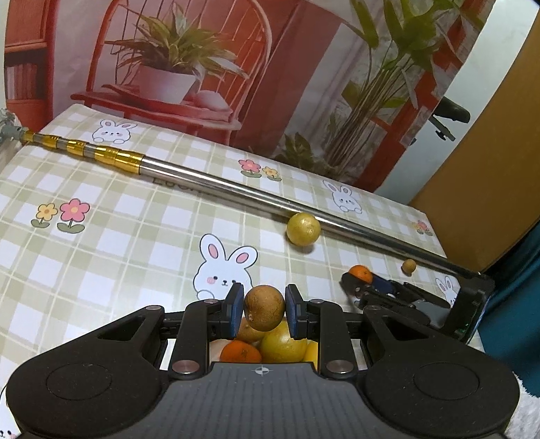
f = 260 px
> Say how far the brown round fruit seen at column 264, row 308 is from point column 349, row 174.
About 69.9 cm.
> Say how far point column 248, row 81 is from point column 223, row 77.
About 5.8 cm.
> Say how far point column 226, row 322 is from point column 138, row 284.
About 18.3 cm.
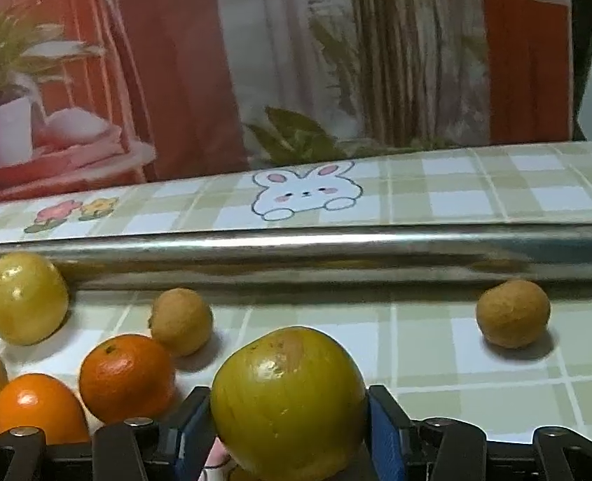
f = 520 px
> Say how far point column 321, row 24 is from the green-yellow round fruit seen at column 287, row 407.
About 50.4 cm.
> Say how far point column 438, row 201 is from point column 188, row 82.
About 37.7 cm.
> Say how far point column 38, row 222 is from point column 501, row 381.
About 36.0 cm.
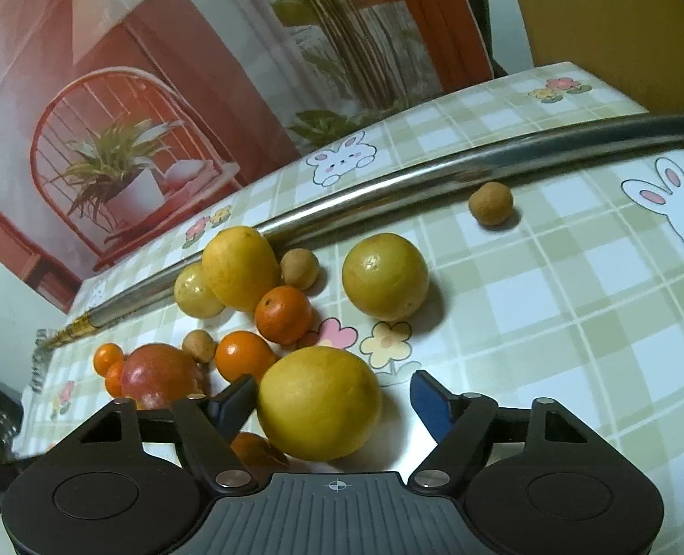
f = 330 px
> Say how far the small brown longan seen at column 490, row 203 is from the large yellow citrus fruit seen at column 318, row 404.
About 15.5 cm.
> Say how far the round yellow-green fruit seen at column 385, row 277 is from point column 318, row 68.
About 47.2 cm.
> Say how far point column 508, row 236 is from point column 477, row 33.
About 48.7 cm.
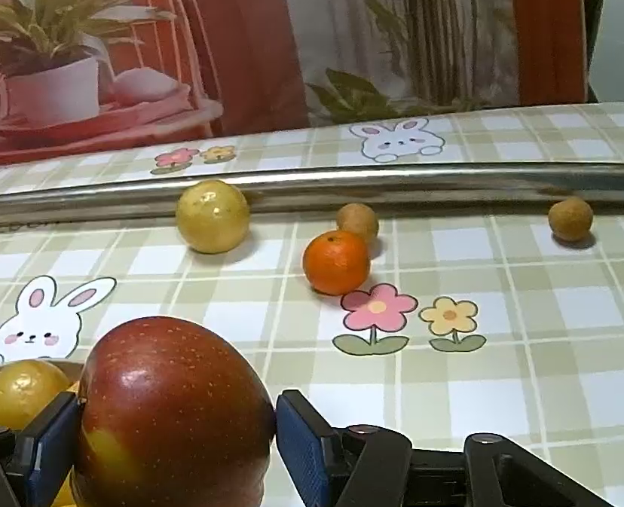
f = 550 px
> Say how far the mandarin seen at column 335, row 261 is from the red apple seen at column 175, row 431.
About 20.5 cm.
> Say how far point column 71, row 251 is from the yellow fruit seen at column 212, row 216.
About 12.8 cm.
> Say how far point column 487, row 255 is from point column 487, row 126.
About 19.8 cm.
